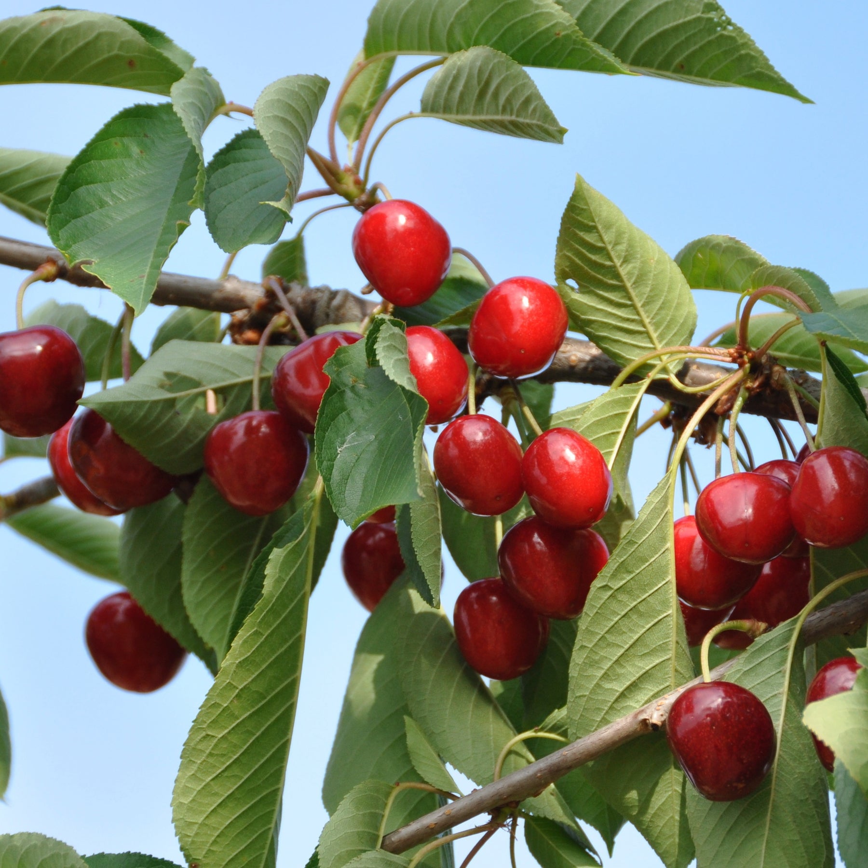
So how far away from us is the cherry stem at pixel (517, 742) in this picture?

Looks like 34.6 centimetres.

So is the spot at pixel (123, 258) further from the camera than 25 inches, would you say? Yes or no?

No

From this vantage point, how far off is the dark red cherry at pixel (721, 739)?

That's 28.1 centimetres.

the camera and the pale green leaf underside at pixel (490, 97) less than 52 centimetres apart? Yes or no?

Yes

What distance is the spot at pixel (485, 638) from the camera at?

That's 34.5 centimetres.

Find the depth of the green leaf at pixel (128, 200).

The green leaf at pixel (128, 200) sits about 34.6 centimetres away.

